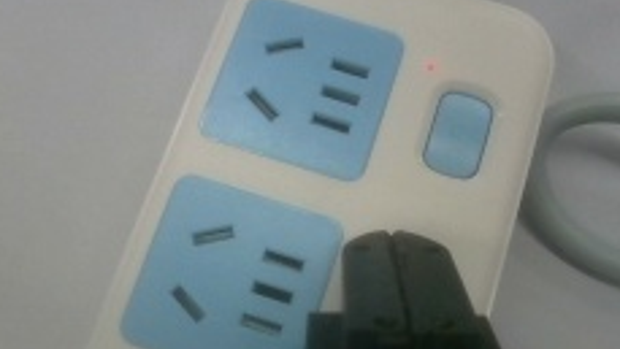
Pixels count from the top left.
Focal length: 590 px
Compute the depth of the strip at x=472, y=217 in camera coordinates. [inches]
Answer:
4.6
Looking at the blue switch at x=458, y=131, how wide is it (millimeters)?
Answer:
12
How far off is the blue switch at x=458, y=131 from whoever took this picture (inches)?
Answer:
4.7
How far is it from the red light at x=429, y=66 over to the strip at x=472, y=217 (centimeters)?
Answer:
3.3
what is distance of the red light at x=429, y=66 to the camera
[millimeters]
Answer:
122
